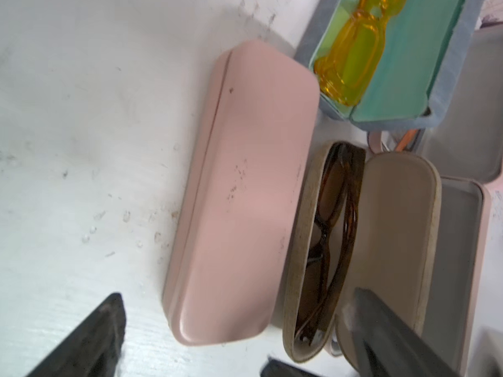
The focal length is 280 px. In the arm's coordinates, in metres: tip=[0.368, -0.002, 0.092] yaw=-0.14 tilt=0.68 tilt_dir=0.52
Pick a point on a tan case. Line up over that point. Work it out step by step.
Tan case: at (398, 246)
Where the gripper would land: (165, 225)
Gap right in the image ≈ 0.152 m
Gap up in the image ≈ -0.026 m
Image right, in the arm's axes = (cos(yaw), sin(yaw)) = (cos(-0.14), sin(-0.14)) = (0.990, -0.140)
Image up, in the arm's axes = (-sin(yaw), cos(yaw)) = (0.140, 0.990)
Move = gap right × image right + gap up × image up = 0.152 × (0.990, -0.140) + (-0.026) × (0.140, 0.990) = (0.147, -0.047) m
Goal = tip + move = (0.368, -0.002) + (0.147, -0.047) = (0.515, -0.049) m
Distance to move = √(0.147² + (-0.047)²) = 0.154 m
Lined up before the move (within 0.02 m)? 0.154 ≥ 0.02, so no
